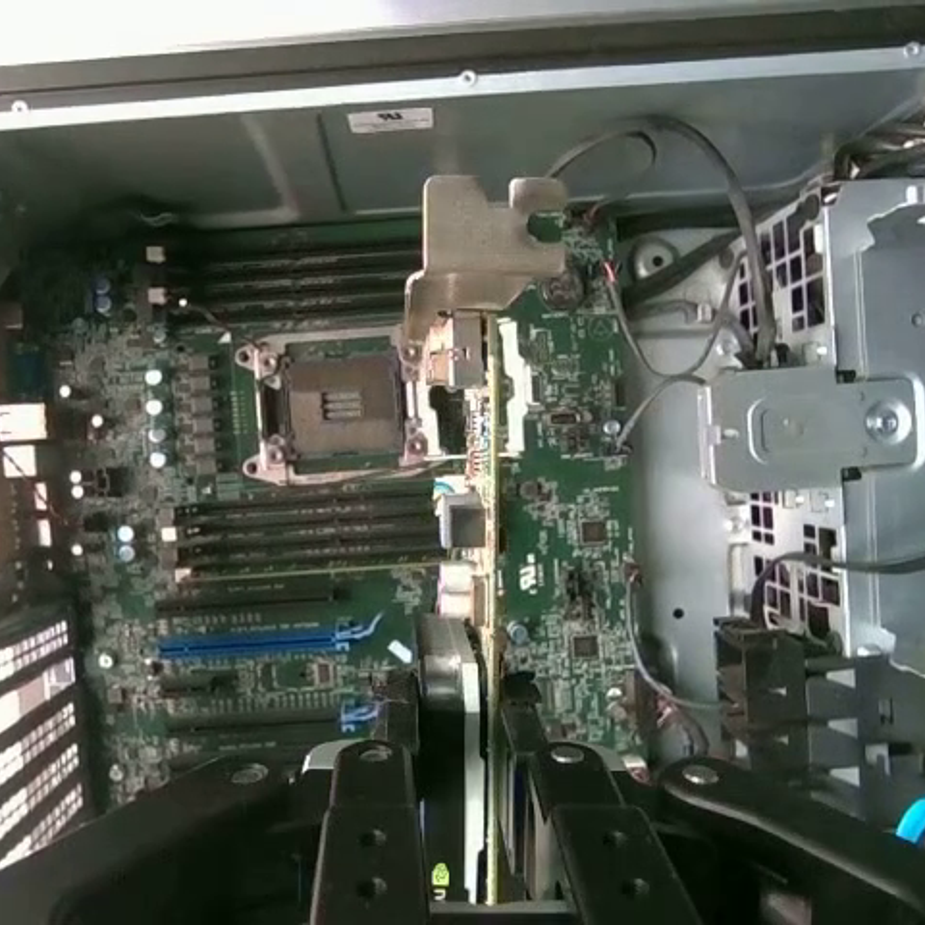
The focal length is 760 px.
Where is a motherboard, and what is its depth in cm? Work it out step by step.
Location: (288, 486)
Opposite edges: (48, 527), (627, 472)
Size in pixels = sqrt((627 - 48)**2 + (527 - 472)**2) = 582 px
Real size ~ 29.1 cm
Depth = focal length * real size / size in pixels = 760 * 29.1 / 582 = 38.0 cm
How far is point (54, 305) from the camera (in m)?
0.381
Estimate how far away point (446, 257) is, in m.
0.130
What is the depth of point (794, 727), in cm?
31.1
